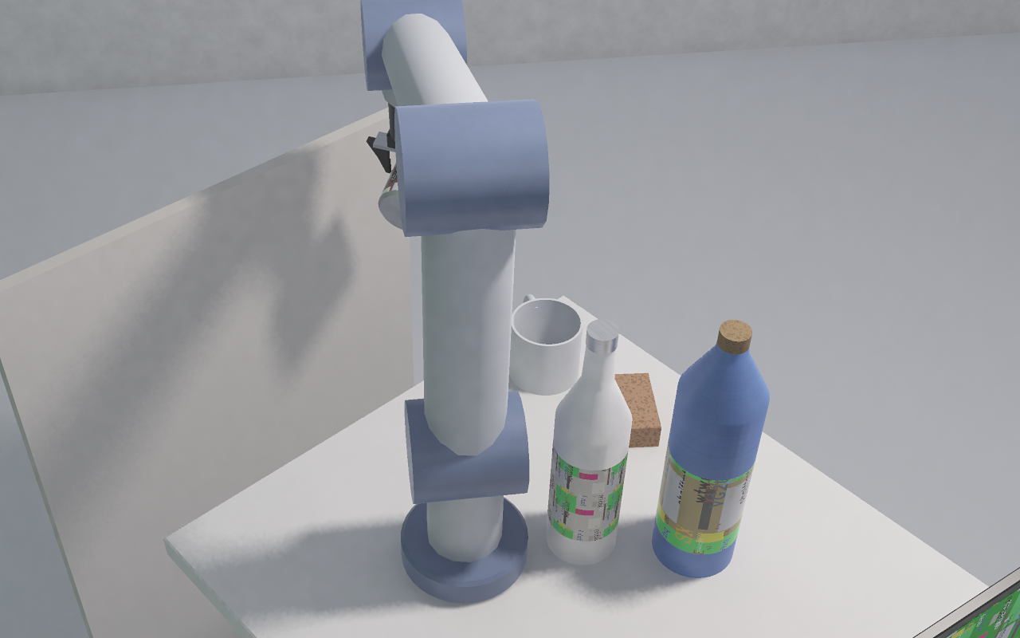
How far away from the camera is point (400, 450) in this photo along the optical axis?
142.6 cm

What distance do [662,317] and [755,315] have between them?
8.56 inches

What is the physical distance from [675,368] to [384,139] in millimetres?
1347

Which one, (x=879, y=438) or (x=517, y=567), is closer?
(x=517, y=567)

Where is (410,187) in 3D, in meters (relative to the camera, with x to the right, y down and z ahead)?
(-0.074, -0.098, 0.926)

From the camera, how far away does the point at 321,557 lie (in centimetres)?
130.8

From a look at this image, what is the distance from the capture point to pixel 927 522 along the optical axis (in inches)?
95.44

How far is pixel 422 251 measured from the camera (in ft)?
3.376

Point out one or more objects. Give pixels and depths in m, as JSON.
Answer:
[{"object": "mug", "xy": [543, 360], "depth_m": 1.461}]

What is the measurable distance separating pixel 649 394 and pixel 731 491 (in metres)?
0.262

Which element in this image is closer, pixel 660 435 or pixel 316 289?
pixel 660 435

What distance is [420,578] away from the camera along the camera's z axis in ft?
4.148

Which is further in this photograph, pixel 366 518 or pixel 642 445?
pixel 642 445

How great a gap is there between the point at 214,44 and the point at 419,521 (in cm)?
252.2

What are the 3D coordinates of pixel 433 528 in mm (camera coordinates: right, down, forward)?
(-77, 212, 1254)

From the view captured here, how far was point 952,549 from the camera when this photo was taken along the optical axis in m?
2.377

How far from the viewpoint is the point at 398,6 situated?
4.447ft

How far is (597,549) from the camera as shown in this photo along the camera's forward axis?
1.297m
